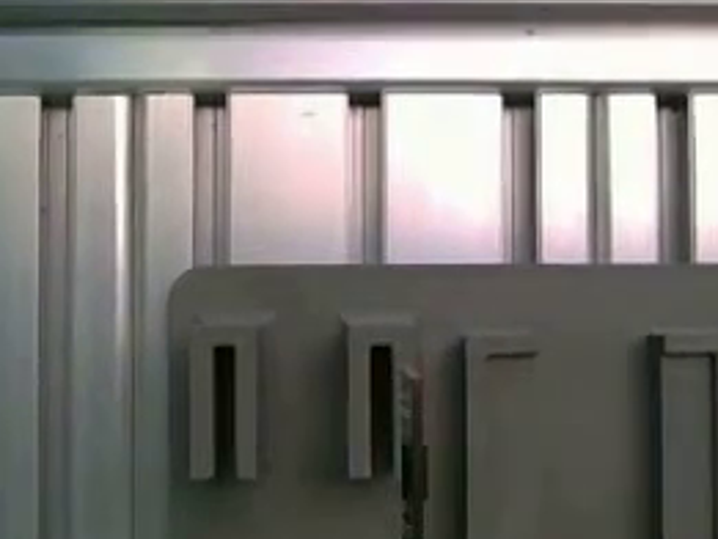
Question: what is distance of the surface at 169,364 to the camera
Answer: 27.5 cm

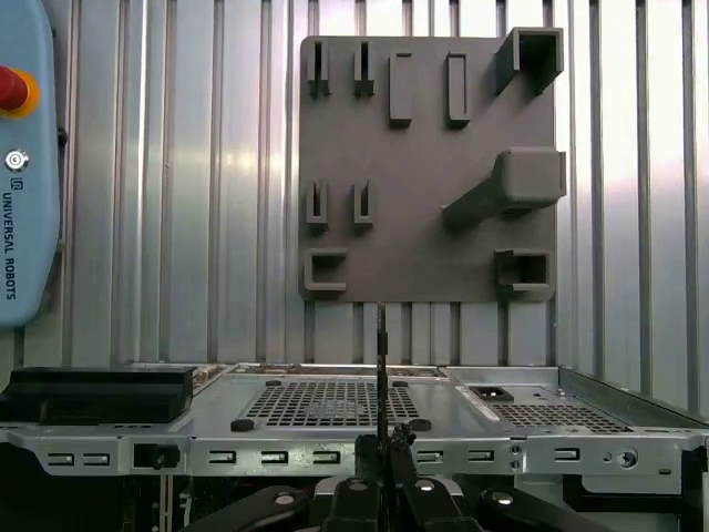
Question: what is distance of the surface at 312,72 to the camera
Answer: 32.9 cm

